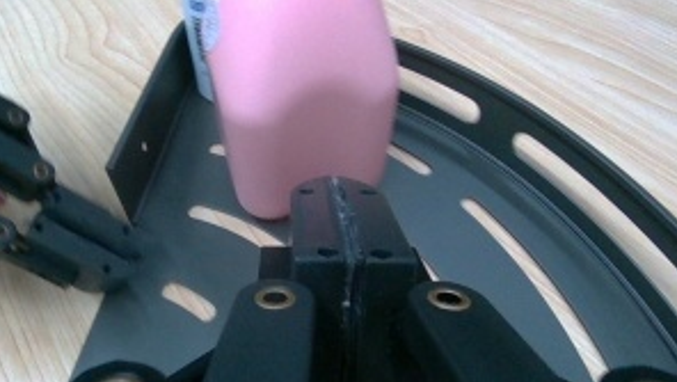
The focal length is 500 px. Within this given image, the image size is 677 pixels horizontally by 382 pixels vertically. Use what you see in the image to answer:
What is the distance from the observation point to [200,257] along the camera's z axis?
0.20 meters

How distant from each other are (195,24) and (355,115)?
101mm

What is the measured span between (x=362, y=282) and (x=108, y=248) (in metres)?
0.13

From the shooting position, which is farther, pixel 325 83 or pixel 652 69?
pixel 652 69

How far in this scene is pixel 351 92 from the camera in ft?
0.56

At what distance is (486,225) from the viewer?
0.733 feet

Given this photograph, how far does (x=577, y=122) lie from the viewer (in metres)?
0.27

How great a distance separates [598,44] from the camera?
0.32 m

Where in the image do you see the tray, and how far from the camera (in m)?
(465,161), 0.246 m

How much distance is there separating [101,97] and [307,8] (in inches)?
6.84

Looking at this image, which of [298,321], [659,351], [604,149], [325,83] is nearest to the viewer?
[298,321]

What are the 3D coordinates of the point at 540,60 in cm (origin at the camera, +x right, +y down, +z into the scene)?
(11.7, -7.6, 30.5)

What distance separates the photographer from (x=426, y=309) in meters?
0.07

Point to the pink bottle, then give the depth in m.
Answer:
(303, 74), 0.160 m

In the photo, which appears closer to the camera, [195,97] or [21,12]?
[195,97]

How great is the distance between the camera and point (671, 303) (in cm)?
19.2

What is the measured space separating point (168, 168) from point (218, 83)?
79 mm

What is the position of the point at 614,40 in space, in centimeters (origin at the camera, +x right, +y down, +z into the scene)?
(16.5, -9.1, 32.1)

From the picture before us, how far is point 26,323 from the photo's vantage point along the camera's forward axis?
0.593ft
